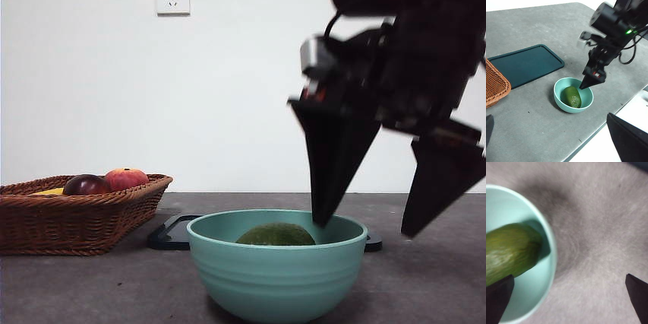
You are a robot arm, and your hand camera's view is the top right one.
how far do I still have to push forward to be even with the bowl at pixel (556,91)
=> 33.2 centimeters
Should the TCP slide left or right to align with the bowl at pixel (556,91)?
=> right
